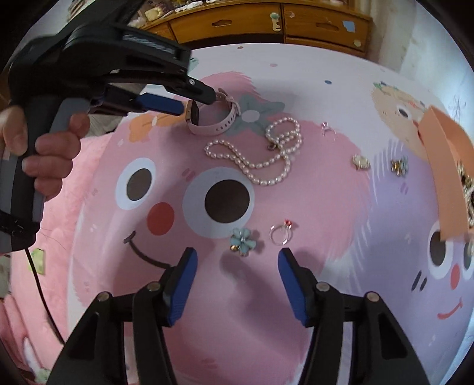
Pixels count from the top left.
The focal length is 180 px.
Measured from the camera, the blue flower earring located at (x=240, y=243) is 146 mm away.
The span of the blue flower earring located at (x=240, y=243) from edge to edge is 22 mm.
